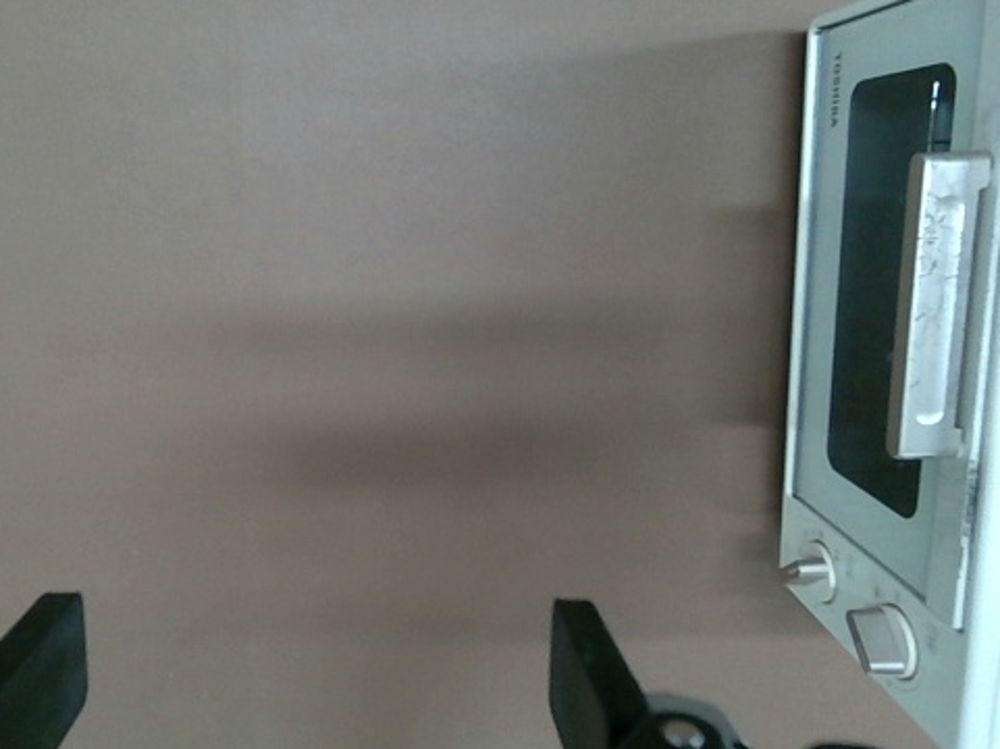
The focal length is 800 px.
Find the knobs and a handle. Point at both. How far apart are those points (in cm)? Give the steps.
Knobs: at (811, 569), depth ≈ 47.8 cm
Handle: at (938, 304), depth ≈ 34.3 cm
Gap in the image plane ≈ 15.7 cm
Depth gap = 47.8 − 34.3 = 13.5 cm
Straight-line distance = √(gap in the image plane² + depth gap²) = √(15.7² + 13.5²) = 20.7 cm
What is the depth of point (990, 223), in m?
0.33
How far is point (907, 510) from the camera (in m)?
0.40
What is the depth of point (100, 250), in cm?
53.3
